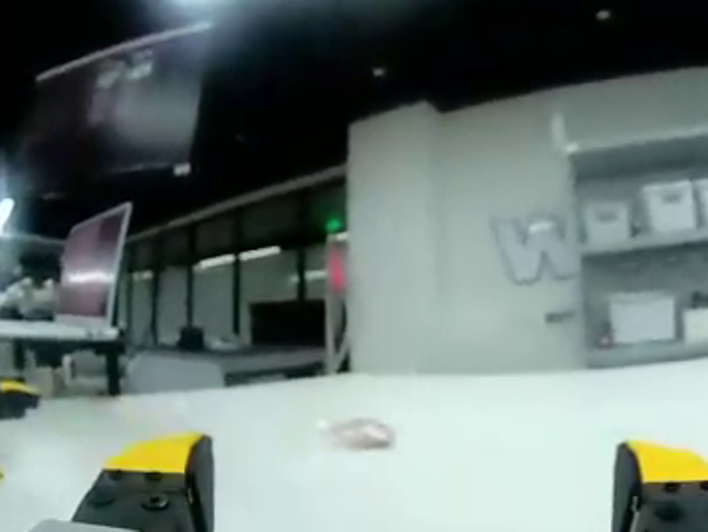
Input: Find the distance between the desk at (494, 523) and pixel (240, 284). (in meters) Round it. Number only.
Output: 4.4
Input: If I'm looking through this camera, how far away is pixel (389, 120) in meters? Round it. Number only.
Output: 3.5
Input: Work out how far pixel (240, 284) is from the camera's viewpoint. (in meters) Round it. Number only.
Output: 4.4
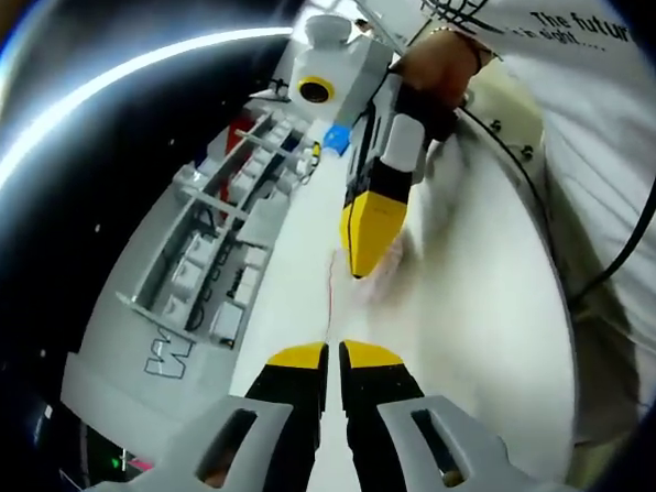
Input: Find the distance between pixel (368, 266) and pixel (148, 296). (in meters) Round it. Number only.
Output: 3.0
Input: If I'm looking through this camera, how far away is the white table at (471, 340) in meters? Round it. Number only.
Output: 0.1
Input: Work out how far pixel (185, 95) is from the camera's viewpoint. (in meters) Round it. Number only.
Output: 2.5
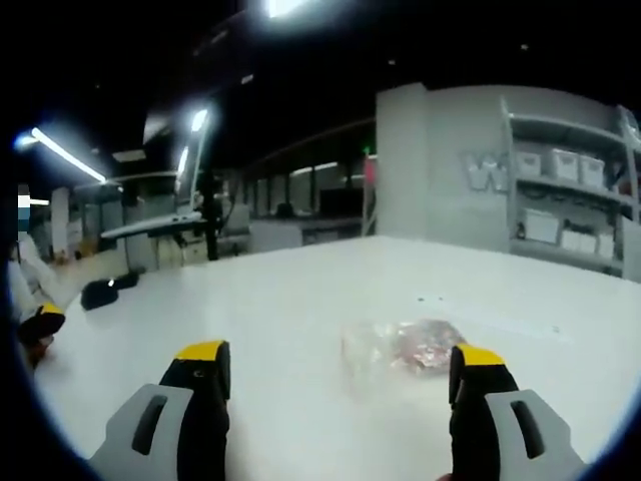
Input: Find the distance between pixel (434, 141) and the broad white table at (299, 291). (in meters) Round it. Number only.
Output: 3.0
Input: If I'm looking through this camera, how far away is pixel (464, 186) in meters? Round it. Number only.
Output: 2.4
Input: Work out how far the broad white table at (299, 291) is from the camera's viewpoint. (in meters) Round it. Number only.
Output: 0.4
